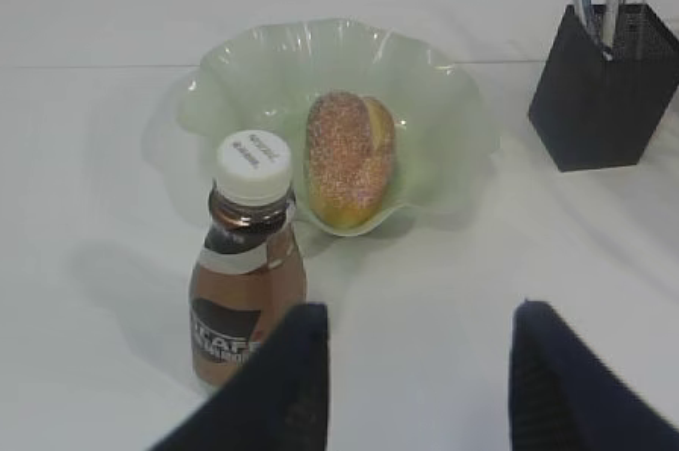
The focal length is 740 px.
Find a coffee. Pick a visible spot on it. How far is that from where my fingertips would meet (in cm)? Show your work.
Where the fingertips would meet: pixel (421, 356), depth ≈ 12.0 cm
Coffee: pixel (243, 261), depth ≈ 33.3 cm
Ahead = object depth − fingertip depth = 33.3 − 12.0 = 21.3 cm
Right of the fingertips ≈ -7.6 cm
Down from the fingertips ≈ 1.3 cm
Straight-line distance = √(ahead² + right² + down²) = √(21.3² + (-7.6)² + 1.3²) = 22.7 cm
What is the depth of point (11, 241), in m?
0.460
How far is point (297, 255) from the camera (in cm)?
36.1
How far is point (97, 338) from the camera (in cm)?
42.2
